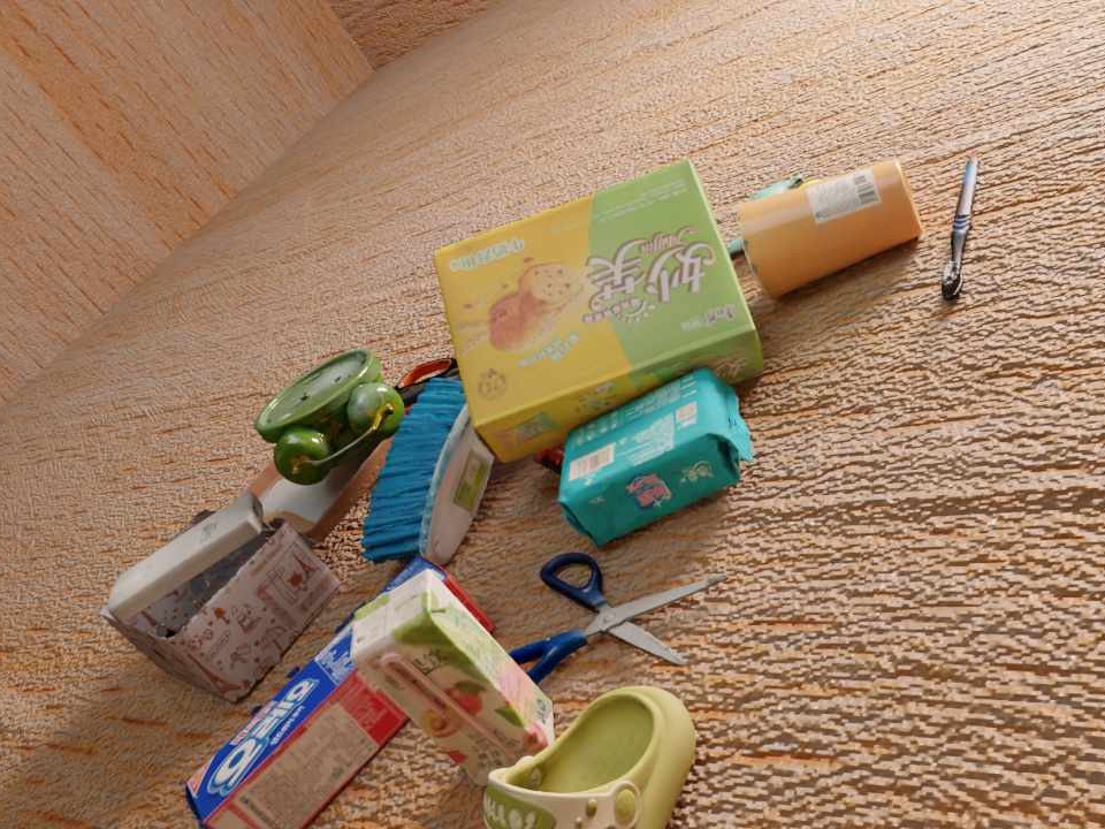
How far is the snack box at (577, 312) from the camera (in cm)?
77.0
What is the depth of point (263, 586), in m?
0.866
